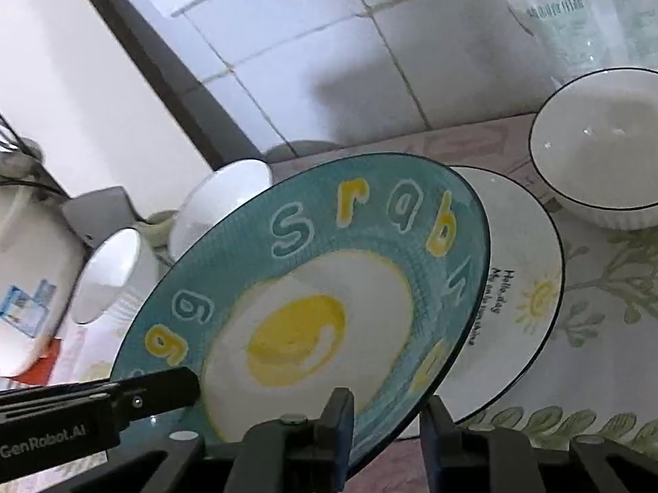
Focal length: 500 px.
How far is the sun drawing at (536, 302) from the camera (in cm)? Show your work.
True size ~ 3.5 cm
Opposite edges: (524, 330), (549, 274)
Size in the image = sqrt((549 - 524)**2 + (330 - 274)**2) = 61 px
Distance = focal length * true size / size in the image = 500 * 3.5 / 61 = 28.7 cm
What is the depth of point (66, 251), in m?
0.60
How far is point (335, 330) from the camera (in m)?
0.20
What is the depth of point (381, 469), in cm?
28.8
